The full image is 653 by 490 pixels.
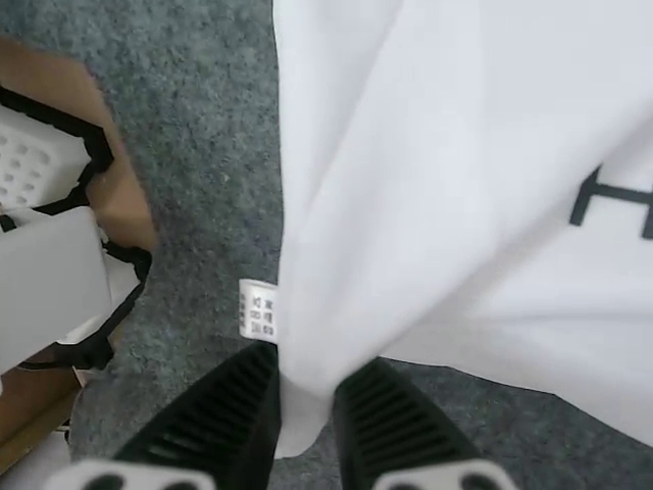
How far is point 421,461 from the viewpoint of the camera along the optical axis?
0.081 meters

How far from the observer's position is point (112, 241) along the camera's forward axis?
19.6 centimetres

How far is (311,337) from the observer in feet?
0.387

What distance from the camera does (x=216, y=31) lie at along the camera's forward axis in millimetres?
146

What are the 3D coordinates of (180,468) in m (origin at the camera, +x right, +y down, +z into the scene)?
(-0.026, 0.038, 0.078)

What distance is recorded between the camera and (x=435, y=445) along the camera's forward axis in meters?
0.084

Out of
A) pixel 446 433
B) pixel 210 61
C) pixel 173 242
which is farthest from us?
pixel 173 242

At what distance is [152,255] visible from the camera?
193 mm

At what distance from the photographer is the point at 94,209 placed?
0.641ft

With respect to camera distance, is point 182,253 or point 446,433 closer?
point 446,433

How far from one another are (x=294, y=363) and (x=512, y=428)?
0.313 feet

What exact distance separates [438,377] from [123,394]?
0.161m

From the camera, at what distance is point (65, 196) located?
0.581 feet

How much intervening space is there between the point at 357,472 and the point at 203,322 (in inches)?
5.11

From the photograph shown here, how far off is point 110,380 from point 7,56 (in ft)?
0.498

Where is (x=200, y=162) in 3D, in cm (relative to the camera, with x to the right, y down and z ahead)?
(-4.9, -3.0, 16.7)
